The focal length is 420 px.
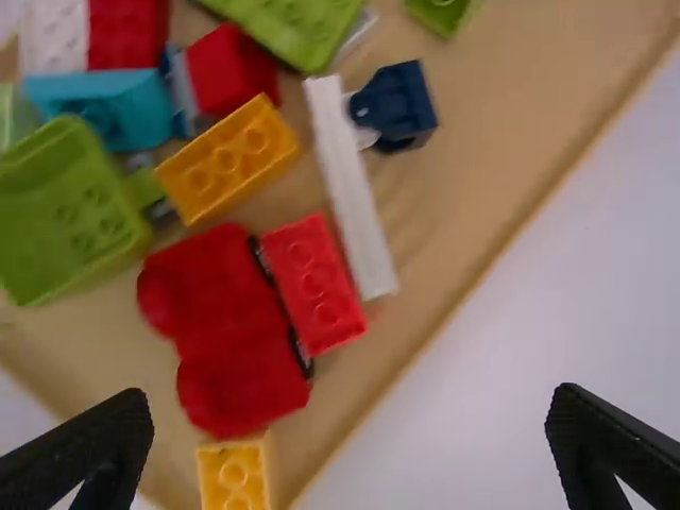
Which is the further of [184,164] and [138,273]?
[138,273]

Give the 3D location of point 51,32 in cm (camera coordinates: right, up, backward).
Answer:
(-14.2, 10.8, -19.6)

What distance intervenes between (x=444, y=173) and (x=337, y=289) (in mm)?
81

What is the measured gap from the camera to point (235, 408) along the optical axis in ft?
0.624

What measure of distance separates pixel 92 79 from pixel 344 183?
0.119 meters

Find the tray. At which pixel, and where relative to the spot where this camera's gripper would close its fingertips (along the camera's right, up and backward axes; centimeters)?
[469, 203], offset (6.1, 6.3, -11.7)

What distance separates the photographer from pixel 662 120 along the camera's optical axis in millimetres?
212

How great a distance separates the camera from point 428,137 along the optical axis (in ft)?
0.656

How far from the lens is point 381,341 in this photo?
21.3 cm

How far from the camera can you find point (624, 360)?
0.211m

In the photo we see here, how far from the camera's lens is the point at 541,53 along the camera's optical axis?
0.212 metres

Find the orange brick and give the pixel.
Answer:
[230, 159]

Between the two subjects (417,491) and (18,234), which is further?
(417,491)

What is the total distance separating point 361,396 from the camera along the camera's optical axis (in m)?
0.213

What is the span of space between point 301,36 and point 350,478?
0.218 meters

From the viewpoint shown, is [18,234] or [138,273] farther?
[138,273]

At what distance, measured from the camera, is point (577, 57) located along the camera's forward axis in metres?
0.211

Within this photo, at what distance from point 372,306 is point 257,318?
0.058m

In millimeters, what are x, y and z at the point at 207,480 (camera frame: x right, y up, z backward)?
(-68, -106, -197)
